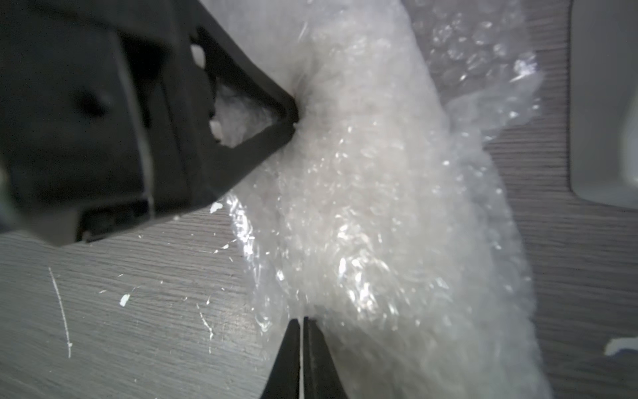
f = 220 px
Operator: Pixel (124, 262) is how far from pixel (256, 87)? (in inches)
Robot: About 7.3 inches, straight-line.
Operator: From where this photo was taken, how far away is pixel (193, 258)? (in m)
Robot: 0.166 meters from the camera.
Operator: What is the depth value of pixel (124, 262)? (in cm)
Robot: It's 18.4 centimeters away.
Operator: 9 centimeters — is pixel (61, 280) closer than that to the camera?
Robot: No.
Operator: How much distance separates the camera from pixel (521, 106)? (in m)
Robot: It's roughly 0.115 meters from the lens.
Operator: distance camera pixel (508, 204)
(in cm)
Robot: 11.4 centimeters, roughly.
